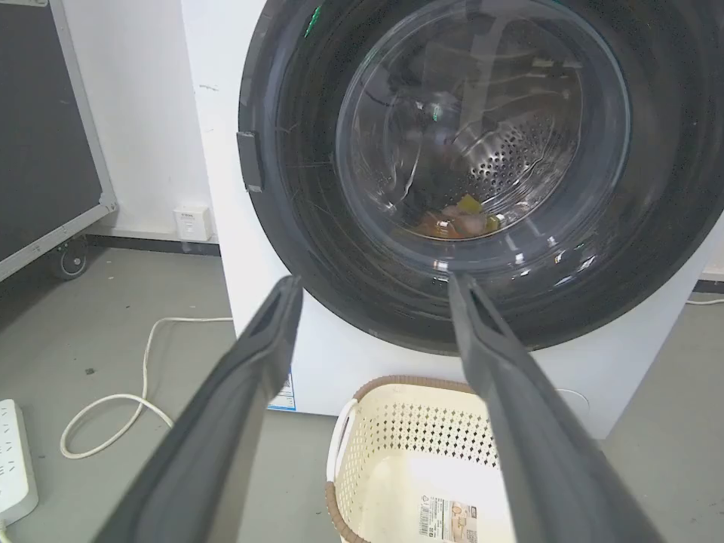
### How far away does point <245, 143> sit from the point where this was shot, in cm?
38.3 cm

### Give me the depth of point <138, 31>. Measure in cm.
88.4 cm

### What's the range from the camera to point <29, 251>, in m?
0.880 m

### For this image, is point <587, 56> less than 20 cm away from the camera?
No

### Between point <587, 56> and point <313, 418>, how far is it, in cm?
66.5 cm

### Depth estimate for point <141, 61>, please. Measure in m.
0.921 m

